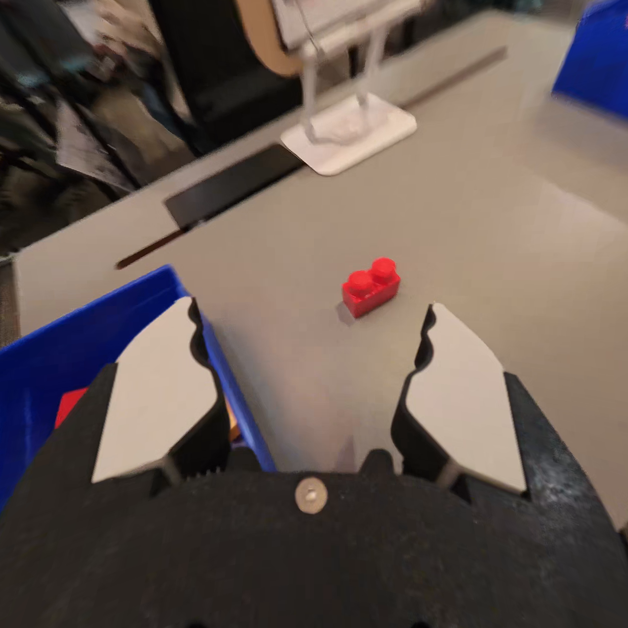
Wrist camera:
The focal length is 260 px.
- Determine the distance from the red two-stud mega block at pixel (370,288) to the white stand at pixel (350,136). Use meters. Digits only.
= 0.361
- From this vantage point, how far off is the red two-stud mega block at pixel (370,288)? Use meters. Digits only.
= 0.298
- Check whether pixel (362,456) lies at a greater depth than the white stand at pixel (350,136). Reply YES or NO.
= NO
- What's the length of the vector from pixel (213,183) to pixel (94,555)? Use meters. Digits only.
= 0.558
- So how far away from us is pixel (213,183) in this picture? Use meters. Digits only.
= 0.496
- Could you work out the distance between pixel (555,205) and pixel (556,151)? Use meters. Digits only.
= 0.124
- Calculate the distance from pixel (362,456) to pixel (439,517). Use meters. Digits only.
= 0.240
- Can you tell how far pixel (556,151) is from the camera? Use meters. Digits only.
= 0.421
